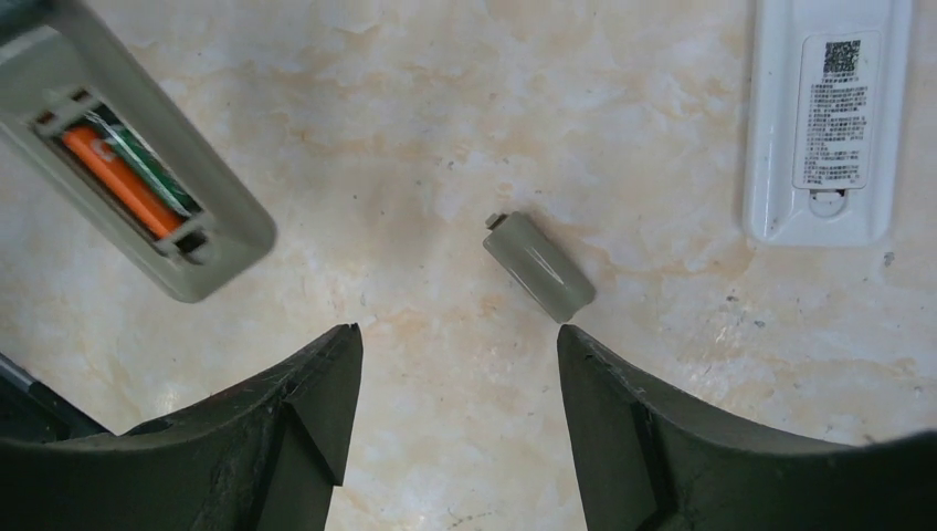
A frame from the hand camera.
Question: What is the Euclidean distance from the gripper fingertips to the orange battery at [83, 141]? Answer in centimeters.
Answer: 13.8 centimeters.

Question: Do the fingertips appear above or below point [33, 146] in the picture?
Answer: Below.

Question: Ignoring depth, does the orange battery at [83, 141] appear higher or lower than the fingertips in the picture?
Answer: Higher.

